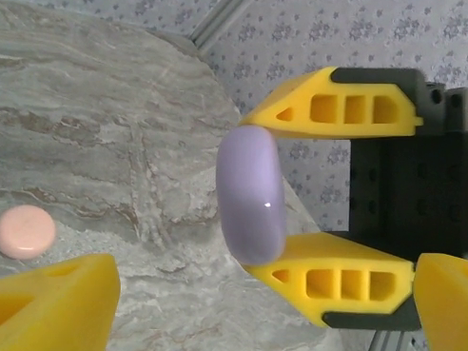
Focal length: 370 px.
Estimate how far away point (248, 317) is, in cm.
47.1
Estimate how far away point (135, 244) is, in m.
0.418
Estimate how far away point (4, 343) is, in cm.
5.6
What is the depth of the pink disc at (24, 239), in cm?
32.2
